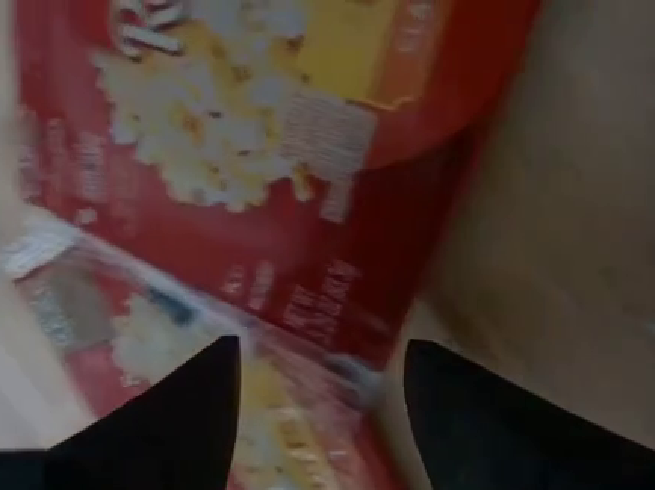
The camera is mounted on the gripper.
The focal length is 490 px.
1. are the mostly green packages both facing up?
the packages are mostly red, not green.
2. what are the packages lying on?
they're lying on a tan surface.
3. Need to know: does aligning with the overlapping bags near 251,259 require a leftward move of the jaws? Write 1 for yes and 0 for no.
1
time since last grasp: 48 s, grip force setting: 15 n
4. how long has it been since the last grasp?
it's been 48 seconds since the last grasp.
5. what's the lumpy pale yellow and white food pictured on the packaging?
it looks like popcorn
